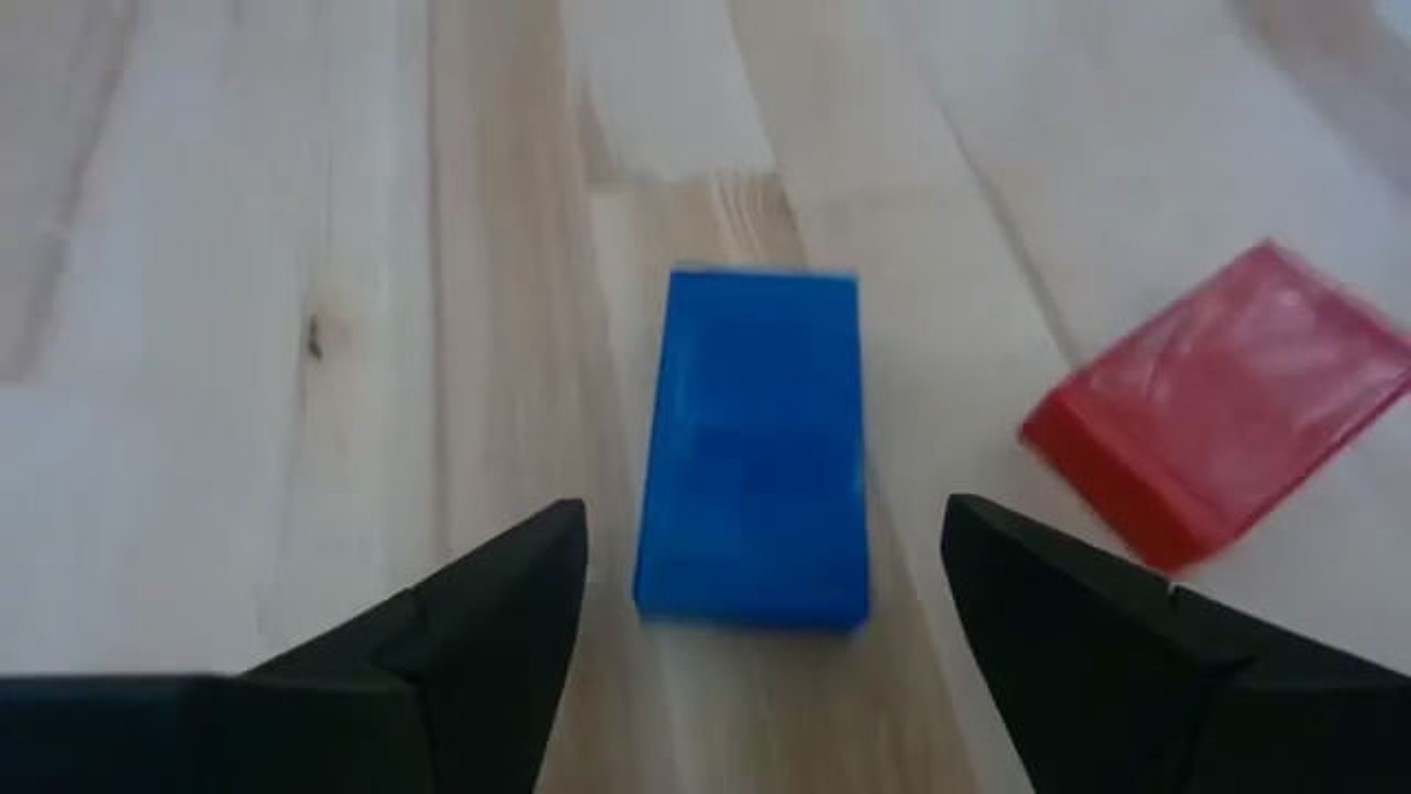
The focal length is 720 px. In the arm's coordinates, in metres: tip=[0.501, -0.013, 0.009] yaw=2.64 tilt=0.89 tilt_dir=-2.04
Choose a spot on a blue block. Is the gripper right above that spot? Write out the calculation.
Blue block: at (752, 442)
Spot straight below the gripper: (776, 529)
Gap right in the image: about -0.003 m
Gap up in the image: about 0.013 m
Image right, in the arm's axes = (cos(yaw), sin(yaw)) = (cos(2.64), sin(2.64)) = (-0.877, 0.481)
Image up, in the arm's axes = (-sin(yaw), cos(yaw)) = (-0.481, -0.877)
Move = gap right * image right + gap up * image up = -0.003 * (-0.877, 0.481) + 0.013 * (-0.481, -0.877) = (-0.004, -0.013) m
Target = tip + move = (0.501, -0.013) + (-0.004, -0.013) = (0.497, -0.026) m
Distance to move = sqrt((-0.004)^2 + (-0.013)^2) = 0.014 m
Lined up (within 0.02 m)? 0.014 < 0.02, so yes
